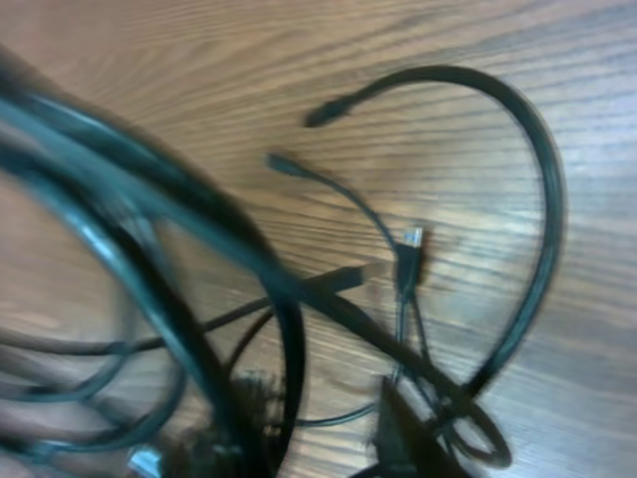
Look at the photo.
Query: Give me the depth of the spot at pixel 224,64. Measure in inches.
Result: approx. 13.9 inches
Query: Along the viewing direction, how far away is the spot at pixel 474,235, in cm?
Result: approx. 25.7 centimeters
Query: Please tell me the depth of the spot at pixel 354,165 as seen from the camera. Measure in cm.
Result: approx. 29.6 centimeters
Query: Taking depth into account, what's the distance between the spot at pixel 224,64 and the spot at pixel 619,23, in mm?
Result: approx. 271 millimeters
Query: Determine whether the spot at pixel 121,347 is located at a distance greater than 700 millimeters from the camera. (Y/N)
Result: N
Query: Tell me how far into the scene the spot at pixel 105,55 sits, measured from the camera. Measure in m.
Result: approx. 0.430 meters
